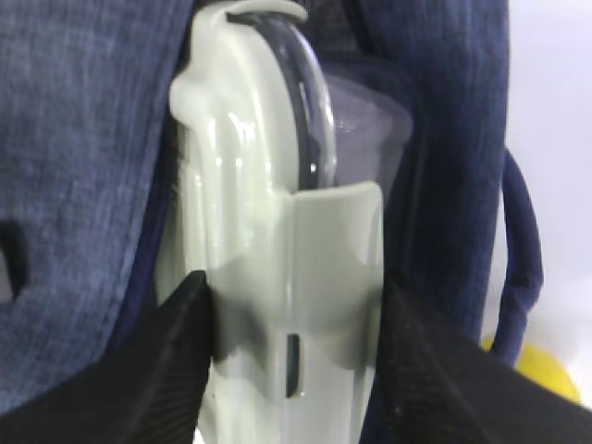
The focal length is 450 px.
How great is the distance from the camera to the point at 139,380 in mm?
71

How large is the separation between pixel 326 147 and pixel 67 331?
3.97 inches

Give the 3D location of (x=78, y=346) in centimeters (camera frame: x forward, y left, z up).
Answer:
(13.7, 6.6, -4.2)

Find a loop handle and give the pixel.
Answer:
(523,251)

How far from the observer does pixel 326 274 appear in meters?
0.092

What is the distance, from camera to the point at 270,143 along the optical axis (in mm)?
85

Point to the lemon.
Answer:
(546, 375)

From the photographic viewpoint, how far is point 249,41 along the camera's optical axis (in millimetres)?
89

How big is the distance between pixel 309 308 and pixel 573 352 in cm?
20.7

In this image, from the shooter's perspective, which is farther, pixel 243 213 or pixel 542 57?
pixel 542 57

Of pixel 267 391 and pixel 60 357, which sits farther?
pixel 60 357

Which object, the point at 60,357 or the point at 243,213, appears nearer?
the point at 243,213

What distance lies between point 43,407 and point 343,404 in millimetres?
65

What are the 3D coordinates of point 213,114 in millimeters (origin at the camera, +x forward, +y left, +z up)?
(93, 17, 19)

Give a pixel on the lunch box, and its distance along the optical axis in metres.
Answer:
(269, 232), 0.088 metres

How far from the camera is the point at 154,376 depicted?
0.072 m

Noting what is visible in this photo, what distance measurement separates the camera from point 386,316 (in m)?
0.102

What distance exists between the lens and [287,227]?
0.086m

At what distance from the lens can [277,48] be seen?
88 millimetres

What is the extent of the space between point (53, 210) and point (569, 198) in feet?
0.780
